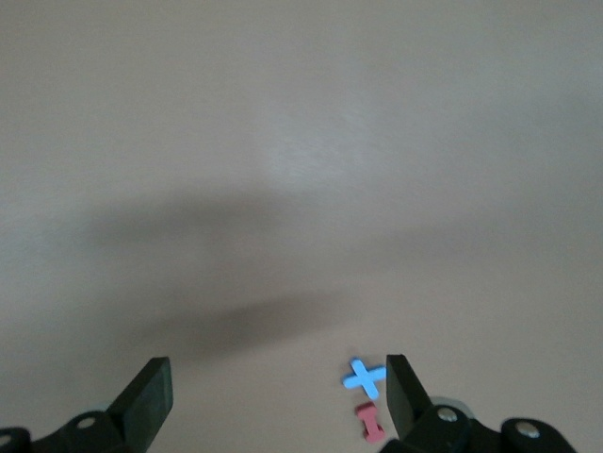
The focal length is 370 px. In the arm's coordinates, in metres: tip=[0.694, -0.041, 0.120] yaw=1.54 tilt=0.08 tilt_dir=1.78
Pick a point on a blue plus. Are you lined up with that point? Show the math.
Blue plus: pixel (363, 377)
Spot straight below the gripper: (275, 288)
Error right in the image ≈ 0.070 m
Error up in the image ≈ -0.075 m
Image right, in the arm's axes = (cos(yaw), sin(yaw)) = (cos(1.54), sin(1.54)) = (0.031, 1.000)
Image up, in the arm's axes = (-sin(yaw), cos(yaw)) = (-1.000, 0.031)
Move = error right × image right + error up × image up = 0.070 × (0.031, 1.000) + (-0.075) × (-1.000, 0.031) = (0.077, 0.068) m
New position = tip + move = (0.694, -0.041) + (0.077, 0.068) = (0.771, 0.027) m
Length of the move = √(0.077² + 0.068²) = 0.103 m
Lined up (within 0.02 m)? 0.103 ≥ 0.02, so no
